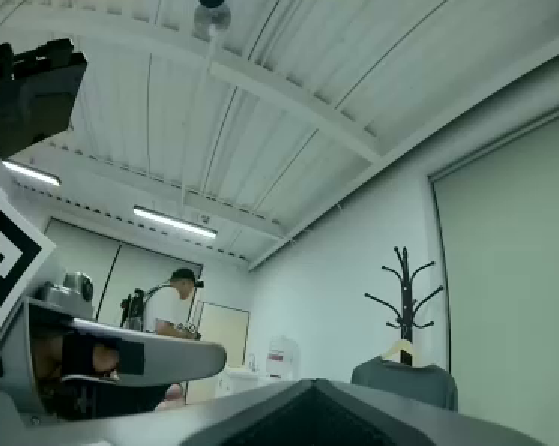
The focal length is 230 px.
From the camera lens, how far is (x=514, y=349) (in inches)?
24.23

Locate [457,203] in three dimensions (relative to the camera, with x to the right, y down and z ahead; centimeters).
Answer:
(121.1, -18.8, 128.7)

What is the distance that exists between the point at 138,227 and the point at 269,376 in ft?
12.67

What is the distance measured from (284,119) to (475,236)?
1695mm

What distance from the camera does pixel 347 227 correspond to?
7.128 ft

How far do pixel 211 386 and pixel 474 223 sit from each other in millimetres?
3982

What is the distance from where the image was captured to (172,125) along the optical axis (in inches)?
83.58

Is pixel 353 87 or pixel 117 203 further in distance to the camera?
pixel 117 203

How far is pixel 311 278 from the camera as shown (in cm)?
247.8

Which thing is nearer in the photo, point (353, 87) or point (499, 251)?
point (499, 251)

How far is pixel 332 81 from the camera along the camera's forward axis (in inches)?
60.11

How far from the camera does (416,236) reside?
4.379 feet

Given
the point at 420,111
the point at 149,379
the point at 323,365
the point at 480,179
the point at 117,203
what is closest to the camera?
the point at 149,379

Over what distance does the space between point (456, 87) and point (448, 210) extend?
0.88 metres

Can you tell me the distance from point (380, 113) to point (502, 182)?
3.346 feet

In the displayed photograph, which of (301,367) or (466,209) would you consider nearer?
(466,209)

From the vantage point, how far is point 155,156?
254.0 centimetres

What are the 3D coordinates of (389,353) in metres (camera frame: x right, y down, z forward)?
(0.466, 0.558, 0.787)

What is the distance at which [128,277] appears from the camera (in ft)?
12.90

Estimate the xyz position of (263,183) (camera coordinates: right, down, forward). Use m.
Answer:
(-0.184, -0.450, 2.675)

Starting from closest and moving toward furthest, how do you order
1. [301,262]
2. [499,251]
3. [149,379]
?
[149,379] → [499,251] → [301,262]

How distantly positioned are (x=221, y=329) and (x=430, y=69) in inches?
173.85

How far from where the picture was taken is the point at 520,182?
0.90 metres
